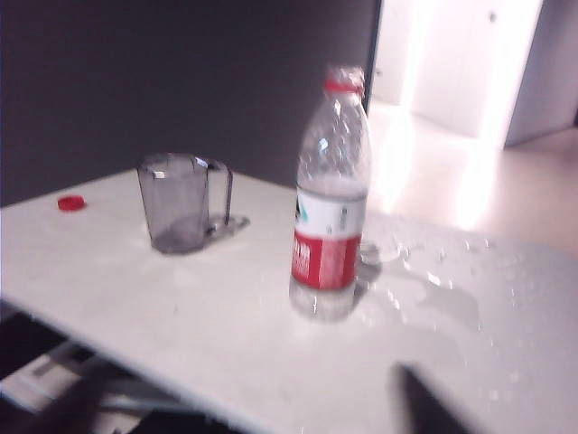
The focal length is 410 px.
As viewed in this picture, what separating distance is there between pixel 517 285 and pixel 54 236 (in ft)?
1.881

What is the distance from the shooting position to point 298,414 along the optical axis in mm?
301

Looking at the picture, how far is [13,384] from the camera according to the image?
61.2cm

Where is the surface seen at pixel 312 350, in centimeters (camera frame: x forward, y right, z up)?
(36.3, 1.6, -11.9)

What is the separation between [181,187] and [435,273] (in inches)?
12.58

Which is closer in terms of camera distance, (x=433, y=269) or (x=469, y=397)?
(x=469, y=397)

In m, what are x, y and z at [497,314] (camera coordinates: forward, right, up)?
(0.437, 0.215, -0.104)

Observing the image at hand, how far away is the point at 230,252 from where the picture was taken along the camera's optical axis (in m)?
0.514

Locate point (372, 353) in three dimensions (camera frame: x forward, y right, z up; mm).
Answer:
(366, 70, -122)

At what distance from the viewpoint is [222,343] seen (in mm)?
363

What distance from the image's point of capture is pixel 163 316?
390 millimetres

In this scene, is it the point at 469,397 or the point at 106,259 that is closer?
the point at 469,397

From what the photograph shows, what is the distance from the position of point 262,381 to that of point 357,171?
0.188m

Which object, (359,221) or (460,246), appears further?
(460,246)

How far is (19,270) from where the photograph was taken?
1.455 feet

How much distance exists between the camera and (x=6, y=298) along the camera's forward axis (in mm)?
401

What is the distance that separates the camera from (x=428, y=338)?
39.1cm

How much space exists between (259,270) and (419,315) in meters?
0.183

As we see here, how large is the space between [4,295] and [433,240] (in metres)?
0.523

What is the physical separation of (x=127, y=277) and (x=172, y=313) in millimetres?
85

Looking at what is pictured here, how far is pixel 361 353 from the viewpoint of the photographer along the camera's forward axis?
1.199 ft
